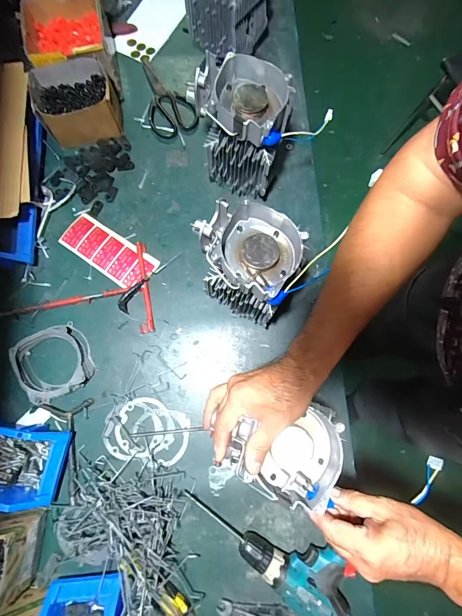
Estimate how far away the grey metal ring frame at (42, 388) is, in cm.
58.5
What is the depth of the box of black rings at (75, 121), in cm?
64.7
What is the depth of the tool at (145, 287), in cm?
62.1
